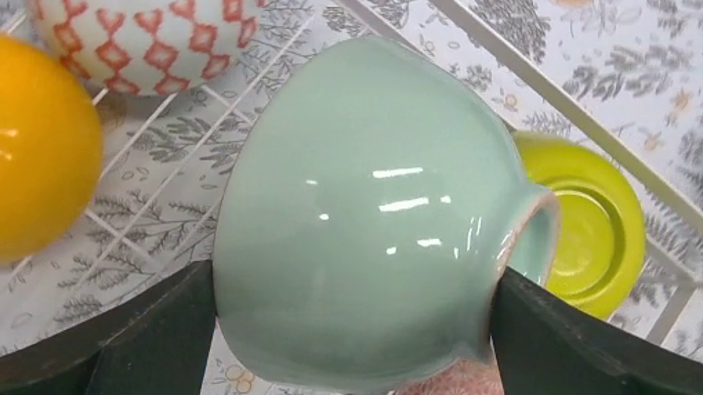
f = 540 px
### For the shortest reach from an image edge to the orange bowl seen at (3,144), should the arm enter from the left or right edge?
left

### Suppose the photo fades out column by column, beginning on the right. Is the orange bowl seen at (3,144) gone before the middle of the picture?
no

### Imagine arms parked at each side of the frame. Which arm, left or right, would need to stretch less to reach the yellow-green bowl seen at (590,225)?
right

